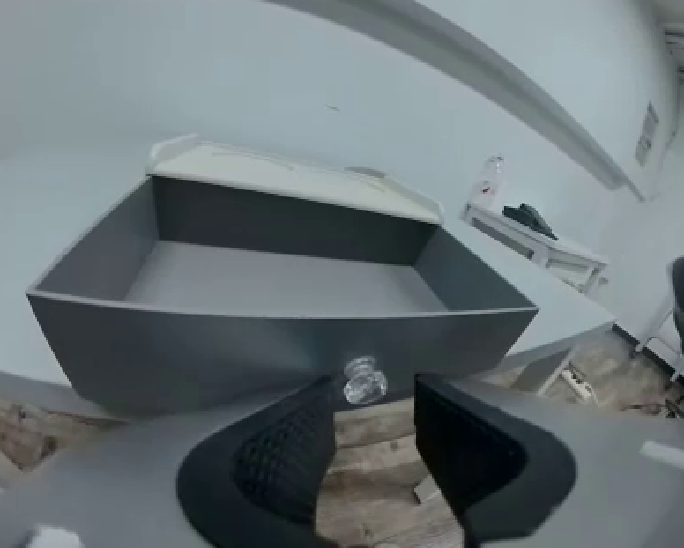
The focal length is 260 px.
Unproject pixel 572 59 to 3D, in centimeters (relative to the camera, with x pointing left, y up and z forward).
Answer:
(-114.1, 110.4, 80.0)

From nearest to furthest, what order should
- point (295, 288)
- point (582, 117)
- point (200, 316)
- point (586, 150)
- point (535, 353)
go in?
point (200, 316) < point (295, 288) < point (535, 353) < point (582, 117) < point (586, 150)

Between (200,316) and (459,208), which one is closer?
(200,316)

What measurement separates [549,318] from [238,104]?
1108 mm

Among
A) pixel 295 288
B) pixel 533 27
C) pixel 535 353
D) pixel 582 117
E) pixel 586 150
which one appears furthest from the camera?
pixel 586 150

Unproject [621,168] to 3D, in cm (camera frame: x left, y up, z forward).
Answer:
(-202.5, 76.0, 122.6)

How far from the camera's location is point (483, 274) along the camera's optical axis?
0.151 m

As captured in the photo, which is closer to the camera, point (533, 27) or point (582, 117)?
point (533, 27)

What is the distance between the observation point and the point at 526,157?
3.950ft

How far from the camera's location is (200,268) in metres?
0.166

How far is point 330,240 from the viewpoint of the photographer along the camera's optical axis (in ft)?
0.729

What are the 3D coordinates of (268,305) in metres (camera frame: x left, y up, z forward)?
(0.042, -0.018, 0.151)

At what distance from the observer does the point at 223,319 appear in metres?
0.099

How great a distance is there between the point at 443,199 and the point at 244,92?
1.013 metres

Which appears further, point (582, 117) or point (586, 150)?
point (586, 150)

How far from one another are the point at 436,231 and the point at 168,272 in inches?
8.50

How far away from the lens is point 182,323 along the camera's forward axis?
4.03 inches

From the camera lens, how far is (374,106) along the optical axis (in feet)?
3.147

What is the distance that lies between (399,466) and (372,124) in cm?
126.1

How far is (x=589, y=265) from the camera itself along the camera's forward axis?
1.038m

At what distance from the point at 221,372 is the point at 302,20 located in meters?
1.158

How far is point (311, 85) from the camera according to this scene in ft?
2.881

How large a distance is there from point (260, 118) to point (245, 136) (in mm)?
86
